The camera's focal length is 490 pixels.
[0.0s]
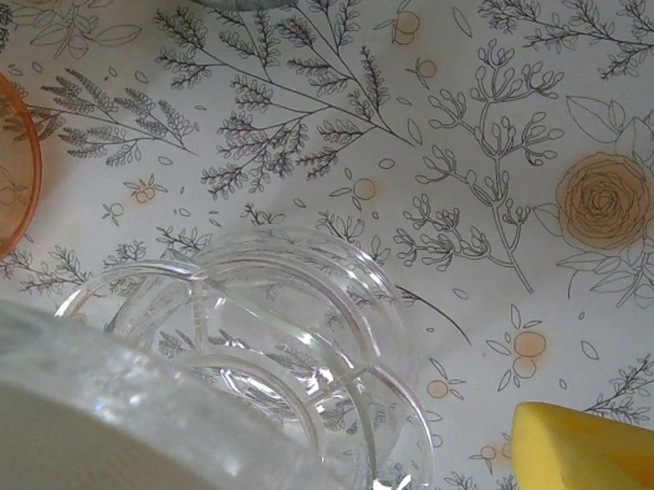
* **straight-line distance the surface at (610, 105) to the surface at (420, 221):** 88 millimeters.
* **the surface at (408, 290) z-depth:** 203 millimeters.
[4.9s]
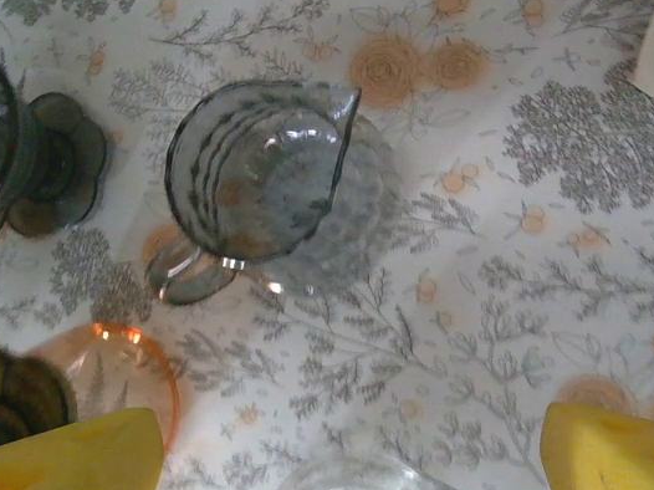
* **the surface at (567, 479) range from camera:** 84 millimeters.
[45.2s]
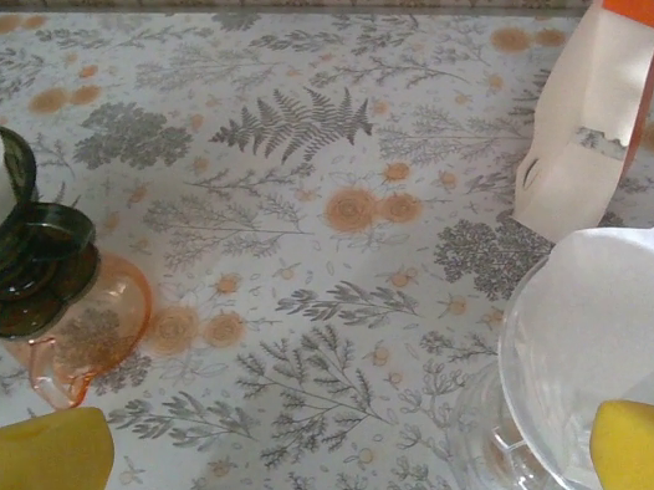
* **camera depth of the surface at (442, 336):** 350 millimeters.
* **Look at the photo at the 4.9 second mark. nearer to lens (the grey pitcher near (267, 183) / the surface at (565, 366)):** The surface at (565, 366).
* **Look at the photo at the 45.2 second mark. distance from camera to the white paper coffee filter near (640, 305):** 180 millimeters.
